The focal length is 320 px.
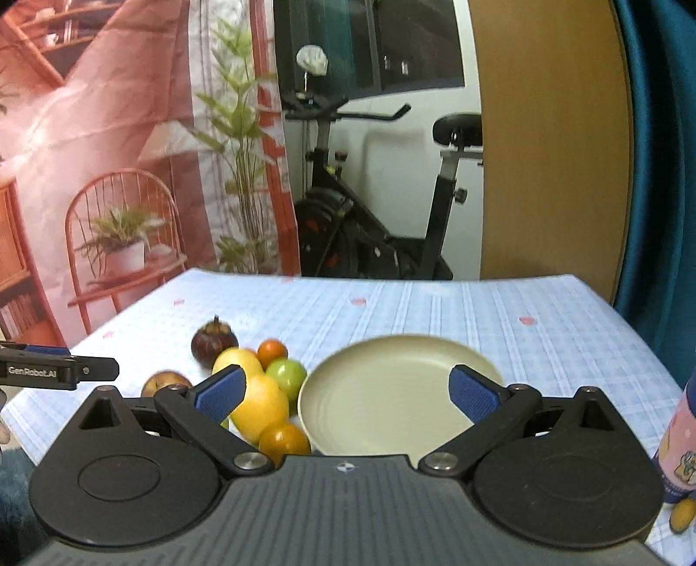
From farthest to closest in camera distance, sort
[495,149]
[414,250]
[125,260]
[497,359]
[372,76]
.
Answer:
[372,76]
[414,250]
[125,260]
[495,149]
[497,359]

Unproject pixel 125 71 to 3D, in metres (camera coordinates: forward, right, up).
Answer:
(0.691, -0.703, 0.687)

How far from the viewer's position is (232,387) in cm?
11.1

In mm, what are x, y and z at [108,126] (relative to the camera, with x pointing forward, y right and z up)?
(721, -731, 492)

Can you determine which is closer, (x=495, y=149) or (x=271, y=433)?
(x=271, y=433)

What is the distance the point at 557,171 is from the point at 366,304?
44.1cm

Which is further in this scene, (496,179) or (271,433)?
(496,179)

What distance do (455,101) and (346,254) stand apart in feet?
2.620

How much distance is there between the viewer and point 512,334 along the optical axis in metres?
0.390

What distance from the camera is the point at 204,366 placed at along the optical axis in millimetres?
372

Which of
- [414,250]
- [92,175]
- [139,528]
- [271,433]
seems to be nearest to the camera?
[139,528]

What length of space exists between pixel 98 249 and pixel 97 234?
0.160 feet

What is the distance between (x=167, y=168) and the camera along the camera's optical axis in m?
0.928

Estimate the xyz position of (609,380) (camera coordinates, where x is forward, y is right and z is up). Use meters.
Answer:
(0.268, 0.306, -0.110)

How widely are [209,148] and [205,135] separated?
0.170 ft

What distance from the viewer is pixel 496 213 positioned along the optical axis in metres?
0.608

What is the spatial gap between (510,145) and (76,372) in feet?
2.343

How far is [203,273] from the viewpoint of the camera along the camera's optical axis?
0.749 metres

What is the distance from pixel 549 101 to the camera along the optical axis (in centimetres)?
44.2

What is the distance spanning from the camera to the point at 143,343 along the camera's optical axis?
44.8 centimetres

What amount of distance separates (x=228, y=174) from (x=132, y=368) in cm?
90.7

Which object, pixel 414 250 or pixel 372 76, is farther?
pixel 372 76

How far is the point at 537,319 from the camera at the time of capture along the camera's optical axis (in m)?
0.412
